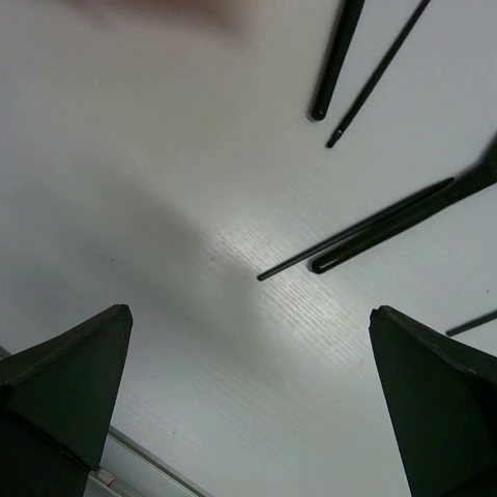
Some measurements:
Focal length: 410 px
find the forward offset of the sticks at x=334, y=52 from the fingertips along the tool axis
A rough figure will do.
20 cm

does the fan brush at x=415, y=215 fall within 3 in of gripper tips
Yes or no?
no

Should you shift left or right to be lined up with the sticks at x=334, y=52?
right

